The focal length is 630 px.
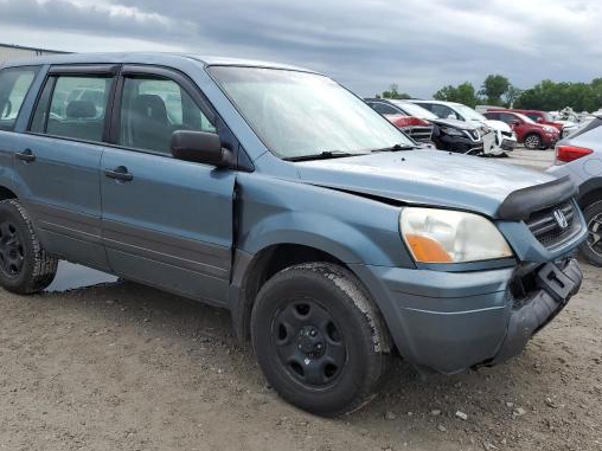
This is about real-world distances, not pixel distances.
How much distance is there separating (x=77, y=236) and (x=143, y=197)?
2.60 ft

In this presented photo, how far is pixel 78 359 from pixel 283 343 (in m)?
1.38

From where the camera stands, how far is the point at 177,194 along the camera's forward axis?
356cm

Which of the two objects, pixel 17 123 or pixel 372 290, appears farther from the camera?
pixel 17 123

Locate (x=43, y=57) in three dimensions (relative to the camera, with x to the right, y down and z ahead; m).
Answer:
(-1.95, -1.27, 4.77)

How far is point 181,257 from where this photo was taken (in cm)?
362

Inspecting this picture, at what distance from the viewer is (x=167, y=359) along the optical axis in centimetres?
383

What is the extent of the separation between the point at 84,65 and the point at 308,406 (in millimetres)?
2751

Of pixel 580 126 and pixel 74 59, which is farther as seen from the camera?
pixel 580 126

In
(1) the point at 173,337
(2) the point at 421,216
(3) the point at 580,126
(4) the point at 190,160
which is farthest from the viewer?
(3) the point at 580,126

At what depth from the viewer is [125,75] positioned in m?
4.00

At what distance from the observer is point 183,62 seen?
3753 mm

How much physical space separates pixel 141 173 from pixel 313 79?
1.42m

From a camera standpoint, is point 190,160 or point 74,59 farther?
point 74,59

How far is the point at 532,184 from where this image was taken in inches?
129

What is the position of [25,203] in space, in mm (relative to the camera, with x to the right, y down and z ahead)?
(-1997, -163, 4532)

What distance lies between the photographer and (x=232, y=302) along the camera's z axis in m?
3.44

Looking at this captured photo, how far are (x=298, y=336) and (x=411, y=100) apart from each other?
17260 millimetres

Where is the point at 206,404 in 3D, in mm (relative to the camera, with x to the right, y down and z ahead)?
(-498, 946, 3316)

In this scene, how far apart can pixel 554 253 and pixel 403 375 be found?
1.14m

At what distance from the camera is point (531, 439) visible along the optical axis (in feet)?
10.2

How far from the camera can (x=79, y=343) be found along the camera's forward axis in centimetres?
400

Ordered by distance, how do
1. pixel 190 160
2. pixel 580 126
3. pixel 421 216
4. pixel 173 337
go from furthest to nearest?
1. pixel 580 126
2. pixel 173 337
3. pixel 190 160
4. pixel 421 216
